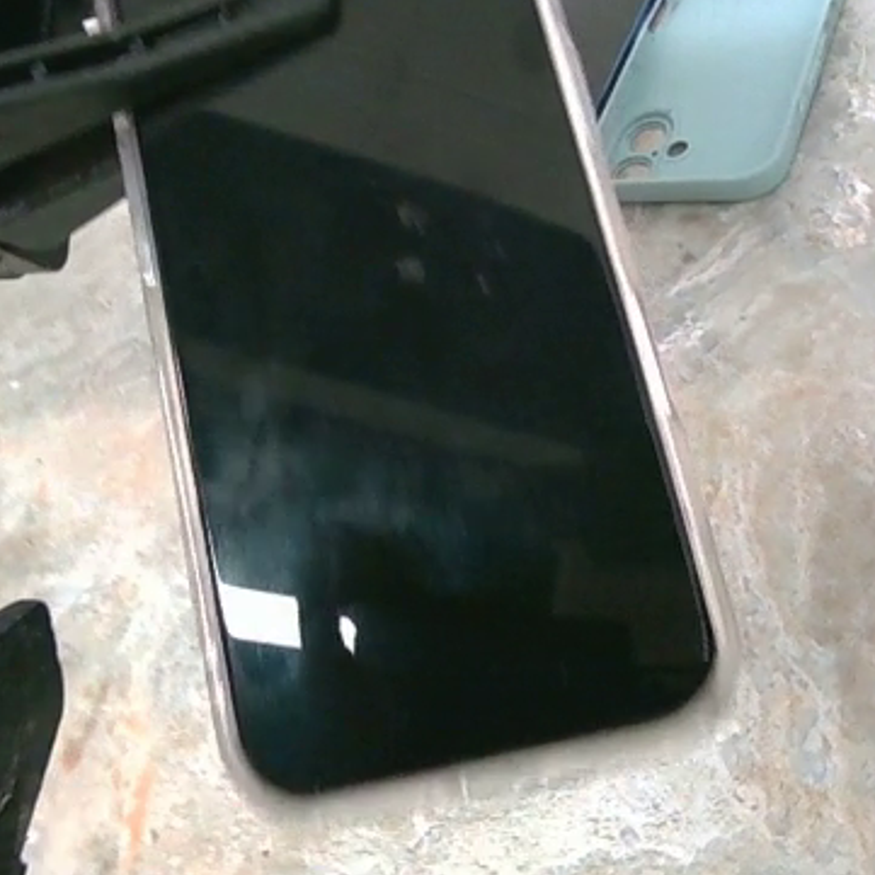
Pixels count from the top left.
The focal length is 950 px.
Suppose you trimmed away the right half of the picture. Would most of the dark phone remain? no
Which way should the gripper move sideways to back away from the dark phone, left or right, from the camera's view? left
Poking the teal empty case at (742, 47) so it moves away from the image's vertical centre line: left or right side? left
